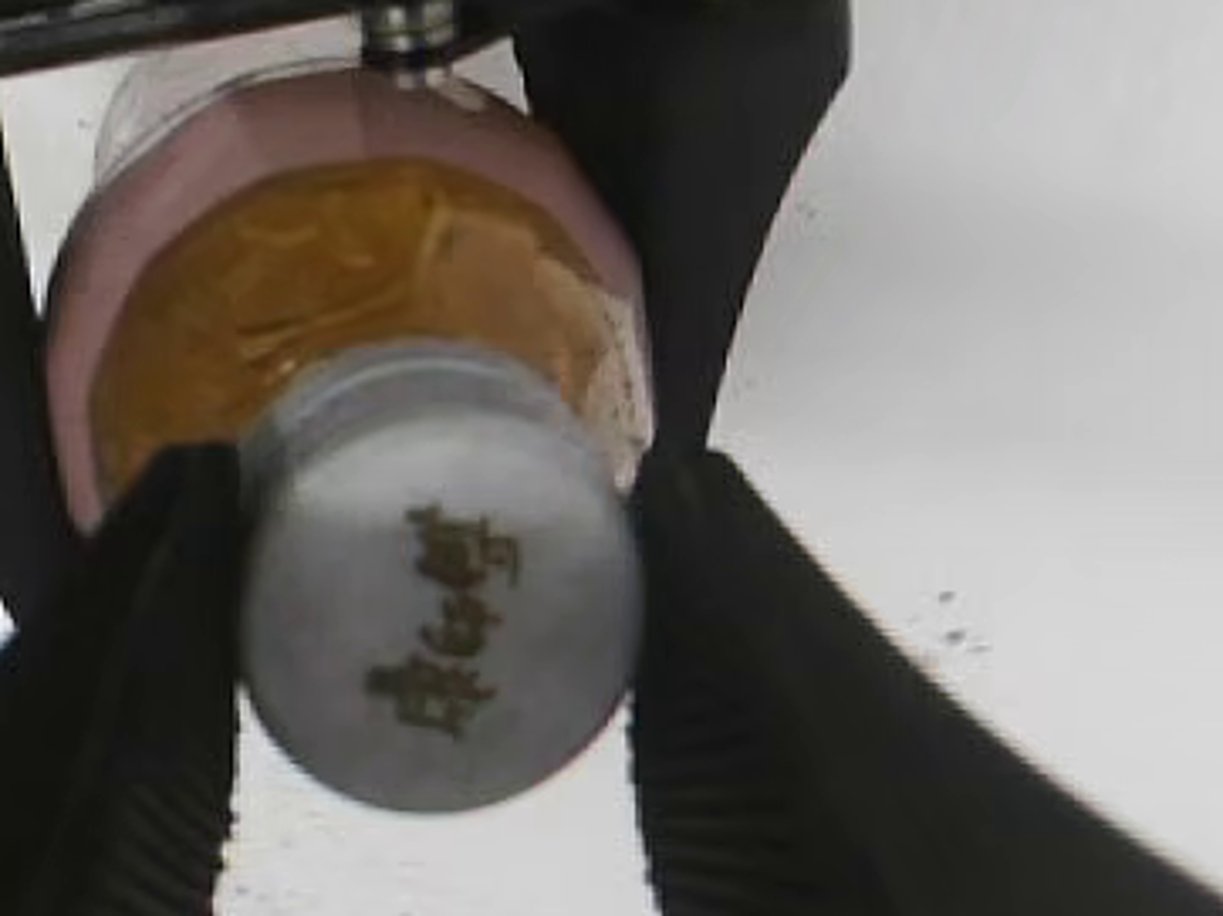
Q1. Which is closest to the camera between the bottle and the white-grey cap?
A1. the white-grey cap

Q2. In the real world, how wide is the white-grey cap?
A2. 1.0 inches

